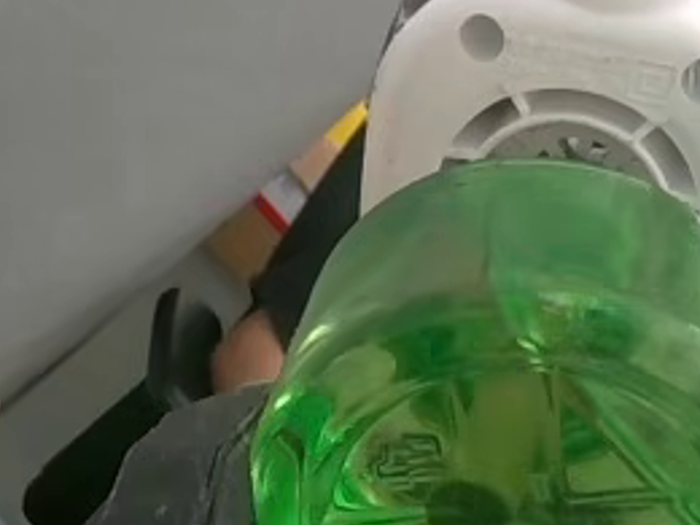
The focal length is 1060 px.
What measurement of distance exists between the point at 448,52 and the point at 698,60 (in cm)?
2.8

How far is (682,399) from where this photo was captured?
7.6cm

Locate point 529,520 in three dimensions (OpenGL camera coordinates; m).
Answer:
(0.014, -0.021, -0.084)

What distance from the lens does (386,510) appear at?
86mm

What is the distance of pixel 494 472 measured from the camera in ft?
0.27

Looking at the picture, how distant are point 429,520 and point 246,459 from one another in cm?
1.6

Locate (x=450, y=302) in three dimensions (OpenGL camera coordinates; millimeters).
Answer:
(7, -3, -79)

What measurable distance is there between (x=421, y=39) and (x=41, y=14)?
26.11 inches

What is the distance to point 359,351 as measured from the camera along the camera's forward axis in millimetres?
80

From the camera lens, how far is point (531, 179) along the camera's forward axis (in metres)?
0.10

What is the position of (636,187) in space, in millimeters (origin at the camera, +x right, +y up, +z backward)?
(27, 7, -99)

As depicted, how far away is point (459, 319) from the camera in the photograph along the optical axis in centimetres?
7.8

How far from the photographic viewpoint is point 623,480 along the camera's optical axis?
0.08 meters

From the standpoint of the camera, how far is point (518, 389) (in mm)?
80

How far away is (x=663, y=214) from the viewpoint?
0.314 feet
